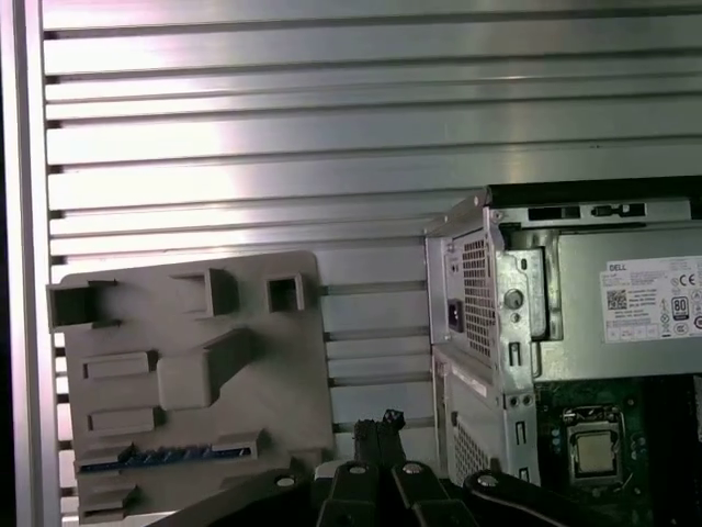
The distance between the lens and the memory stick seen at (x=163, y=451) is 0.354 meters.
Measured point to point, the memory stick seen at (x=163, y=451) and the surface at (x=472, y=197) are 0.312 meters apart.
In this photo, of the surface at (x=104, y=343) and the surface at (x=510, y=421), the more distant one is the surface at (x=104, y=343).
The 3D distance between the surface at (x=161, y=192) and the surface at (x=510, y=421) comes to 0.324 meters.
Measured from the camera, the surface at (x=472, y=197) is 0.237 meters away.
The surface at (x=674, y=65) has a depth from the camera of 0.384 meters.
